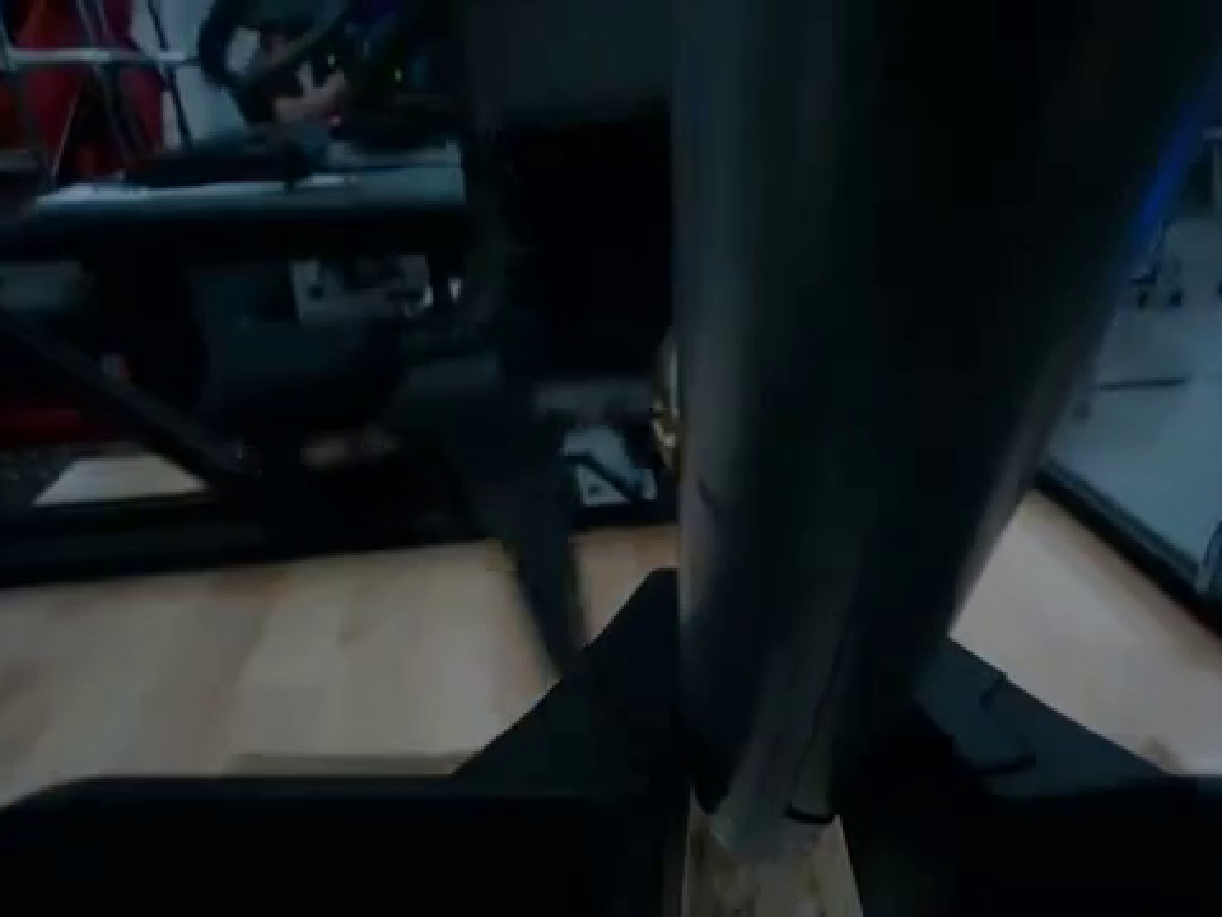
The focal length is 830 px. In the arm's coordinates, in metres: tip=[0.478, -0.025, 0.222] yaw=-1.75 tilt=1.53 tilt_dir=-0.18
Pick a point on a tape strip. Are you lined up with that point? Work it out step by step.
Tape strip: pixel (762, 762)
Spot straight below the gripper: below the picture
Offset right in the picture ≈ -0.003 m
Offset up in the picture ≈ -0.037 m (measured parallel to the ground, though from here the point appears above the landing spot)
Picture right, in the arm's axes = (cos(yaw), sin(yaw)) = (cos(-1.75), sin(-1.75)) = (-0.178, -0.984)
Picture up, in the arm's axes = (-sin(yaw), cos(yaw)) = (0.984, -0.178)
Move = offset right × picture right + offset up × picture up = -0.003 × (-0.178, -0.984) + (-0.037) × (0.984, -0.178) = (-0.036, 0.010) m
Goal = tip + move = (0.478, -0.025) + (-0.036, 0.010) = (0.442, -0.015) m
Length of the move = √((-0.036)² + 0.010²) = 0.037 m
Lined up (within 0.02 m)? 0.037 ≥ 0.02, so no
